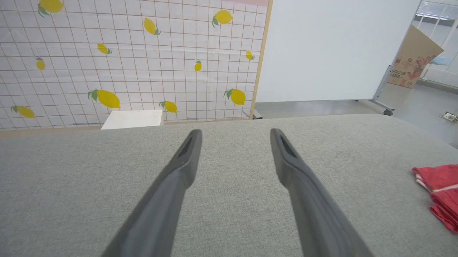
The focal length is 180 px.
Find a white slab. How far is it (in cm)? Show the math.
Pixel: (123, 119)
Edges: (106, 120), (162, 117)
Size in pixels = √((162 − 106)² + (120 − 117)²) = 56 px
Real size ≈ 23.1 cm
Distance = focal length × real size / size in pixels = 180 × 23.1 / 56 = 74.2 cm
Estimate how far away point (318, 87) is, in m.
1.23
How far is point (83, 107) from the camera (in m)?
0.75
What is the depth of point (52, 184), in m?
0.21
